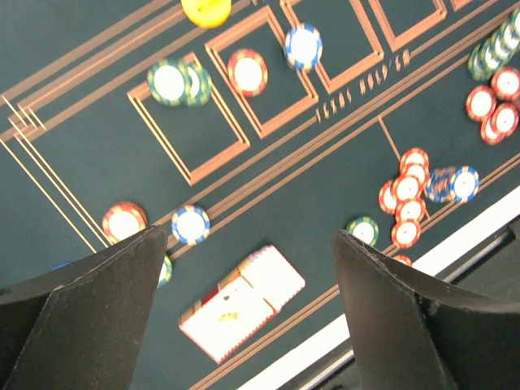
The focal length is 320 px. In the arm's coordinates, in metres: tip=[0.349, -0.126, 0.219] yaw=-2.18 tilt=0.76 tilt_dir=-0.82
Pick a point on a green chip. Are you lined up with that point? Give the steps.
Green chip: pixel (363, 227)
Going straight down, the gripper lands at: (218, 187)
Gap right in the image ~ 0.169 m
Gap up in the image ~ -0.049 m
Image right, in the arm's axes = (cos(yaw), sin(yaw)) = (cos(-2.18), sin(-2.18)) = (-0.572, -0.820)
Image up, in the arm's axes = (-sin(yaw), cos(yaw)) = (0.820, -0.572)
Move = gap right * image right + gap up * image up = 0.169 * (-0.572, -0.820) + (-0.049) * (0.820, -0.572) = (-0.137, -0.111) m
New position = tip + move = (0.349, -0.126) + (-0.137, -0.111) = (0.212, -0.237) m
Length of the move = sqrt((-0.137)**2 + (-0.111)**2) = 0.176 m
Lined up (within 0.02 m)? 0.176 >= 0.02, so no
